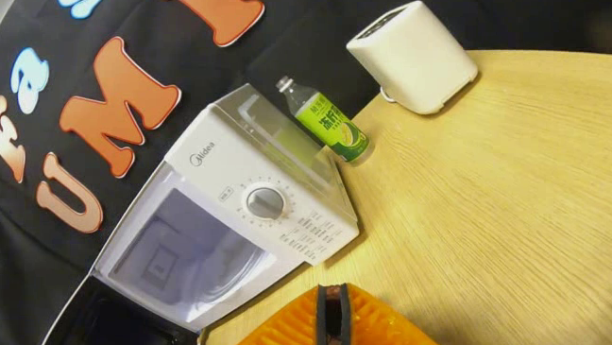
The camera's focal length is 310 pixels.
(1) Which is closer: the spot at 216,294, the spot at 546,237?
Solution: The spot at 546,237
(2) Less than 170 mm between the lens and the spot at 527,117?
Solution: No
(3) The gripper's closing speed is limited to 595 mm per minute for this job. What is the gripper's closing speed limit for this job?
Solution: The closing speed limit is 595 mm per minute.
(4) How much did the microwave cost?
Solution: Can't tell from the photo.
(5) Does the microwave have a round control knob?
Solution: Yes, it does.
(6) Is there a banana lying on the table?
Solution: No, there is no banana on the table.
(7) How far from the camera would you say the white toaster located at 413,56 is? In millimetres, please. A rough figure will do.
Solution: Approximately 358 mm
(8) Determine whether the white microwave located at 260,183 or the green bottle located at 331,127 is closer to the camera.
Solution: The white microwave
